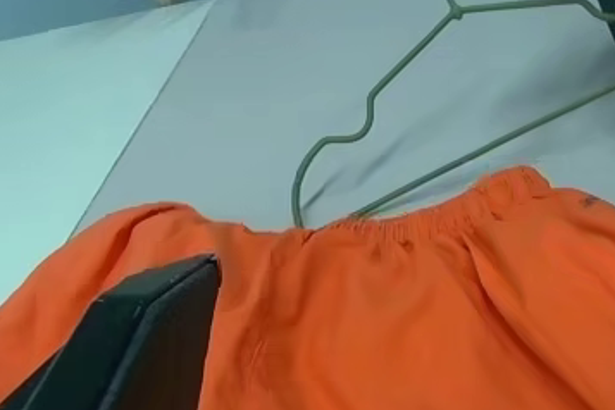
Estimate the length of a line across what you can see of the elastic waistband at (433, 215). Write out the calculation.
Physical size ≈ 10.0 cm
Opposite edges: (365, 237), (546, 181)
Size in the image = sqrt((546 - 365)^2 + (237 - 181)^2) = 189 px
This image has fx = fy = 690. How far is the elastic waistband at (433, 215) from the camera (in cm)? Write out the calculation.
Depth = focal length * physical size / size in the image = 690 * 10.0 / 189 = 36.5 cm
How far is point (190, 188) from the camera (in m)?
0.495
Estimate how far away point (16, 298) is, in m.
0.382
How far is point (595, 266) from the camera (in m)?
0.290
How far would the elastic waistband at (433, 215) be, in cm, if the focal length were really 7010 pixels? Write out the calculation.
Depth = focal length * physical size / size in the image = 7010 * 10.0 / 189 = 370.9 cm
